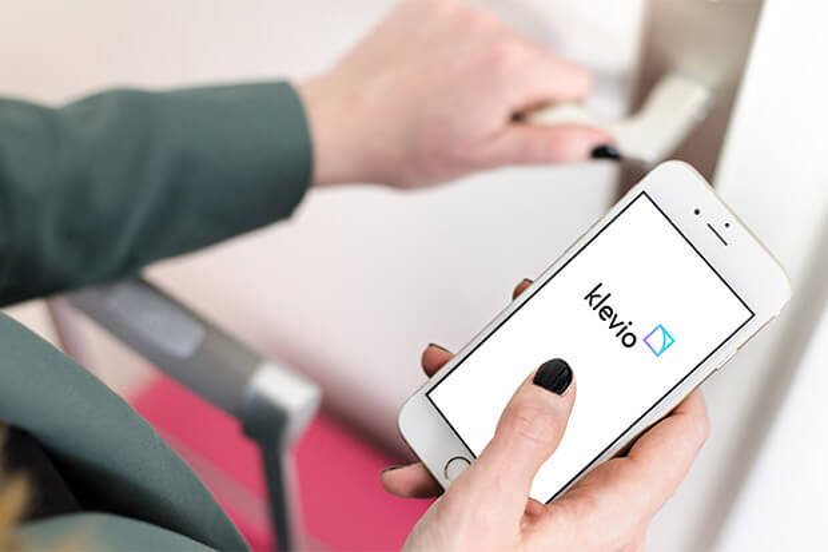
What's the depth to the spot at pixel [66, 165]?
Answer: Maybe 24.7 in.
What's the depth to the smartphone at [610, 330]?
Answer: Maybe 16.7 in.
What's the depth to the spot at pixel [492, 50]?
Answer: Maybe 23.4 in.
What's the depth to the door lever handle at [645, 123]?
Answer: Maybe 21.1 in.
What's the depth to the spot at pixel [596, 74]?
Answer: Maybe 22.4 in.
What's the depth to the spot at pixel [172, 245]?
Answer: Maybe 26.5 in.
